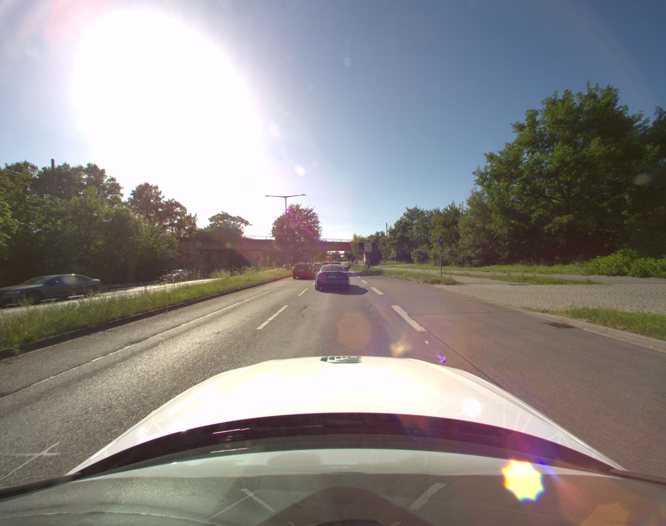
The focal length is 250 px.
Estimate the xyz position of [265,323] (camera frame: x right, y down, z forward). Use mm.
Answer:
(-1840, 1556, 6301)

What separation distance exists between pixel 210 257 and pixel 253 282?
34.1 meters

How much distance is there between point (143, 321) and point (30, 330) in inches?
82.5

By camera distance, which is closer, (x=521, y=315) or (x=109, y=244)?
(x=521, y=315)

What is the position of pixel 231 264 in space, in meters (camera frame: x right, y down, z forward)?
(-27.48, 0.85, 64.60)

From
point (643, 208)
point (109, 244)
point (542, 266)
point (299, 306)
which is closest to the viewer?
point (299, 306)

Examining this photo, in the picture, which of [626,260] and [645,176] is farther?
[645,176]

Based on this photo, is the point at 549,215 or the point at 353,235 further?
the point at 353,235

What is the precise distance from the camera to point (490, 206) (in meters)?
19.6

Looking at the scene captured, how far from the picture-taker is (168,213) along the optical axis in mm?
50861

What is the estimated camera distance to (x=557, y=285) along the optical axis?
1098 centimetres

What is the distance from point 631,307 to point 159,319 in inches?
498

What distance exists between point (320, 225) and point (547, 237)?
31137mm

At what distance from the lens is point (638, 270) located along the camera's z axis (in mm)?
11413

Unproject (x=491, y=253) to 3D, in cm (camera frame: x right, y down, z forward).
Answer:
(1388, -68, 2245)

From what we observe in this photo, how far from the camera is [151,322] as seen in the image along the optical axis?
6.75 metres

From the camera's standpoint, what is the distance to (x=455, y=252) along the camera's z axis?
1041 inches

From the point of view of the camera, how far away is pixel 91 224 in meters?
26.0

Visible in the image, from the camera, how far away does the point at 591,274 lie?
43.2 ft

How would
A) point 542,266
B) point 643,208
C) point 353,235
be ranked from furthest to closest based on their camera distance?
point 353,235, point 542,266, point 643,208

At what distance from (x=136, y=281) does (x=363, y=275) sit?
26695mm

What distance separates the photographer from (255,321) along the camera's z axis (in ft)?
21.6

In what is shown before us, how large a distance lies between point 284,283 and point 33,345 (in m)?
14.7
